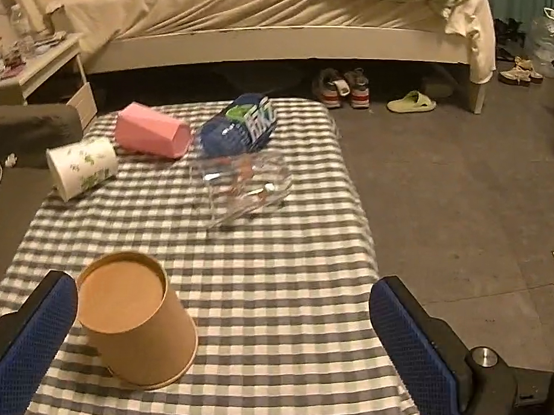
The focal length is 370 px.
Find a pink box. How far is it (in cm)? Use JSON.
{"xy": [142, 129], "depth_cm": 49.0}
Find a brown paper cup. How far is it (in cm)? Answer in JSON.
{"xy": [132, 317], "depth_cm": 23.3}
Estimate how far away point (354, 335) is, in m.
0.279
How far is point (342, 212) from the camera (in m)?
0.393
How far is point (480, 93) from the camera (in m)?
1.392
